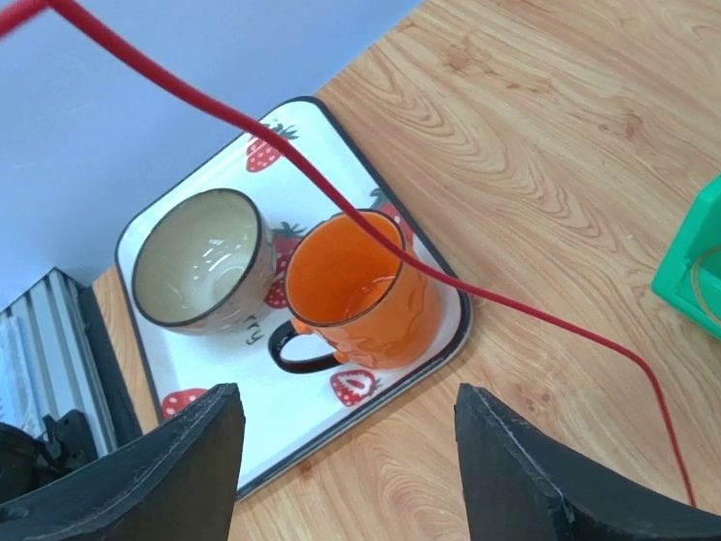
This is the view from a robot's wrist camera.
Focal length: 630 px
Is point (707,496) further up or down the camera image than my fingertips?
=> Down.
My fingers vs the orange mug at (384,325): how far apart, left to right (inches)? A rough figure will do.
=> Right 1 in.
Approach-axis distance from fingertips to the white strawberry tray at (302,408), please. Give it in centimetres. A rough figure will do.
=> 18 cm.
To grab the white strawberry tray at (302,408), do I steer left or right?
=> Left.
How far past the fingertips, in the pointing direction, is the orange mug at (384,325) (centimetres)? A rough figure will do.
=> 18 cm.
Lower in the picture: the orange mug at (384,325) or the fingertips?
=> The fingertips.
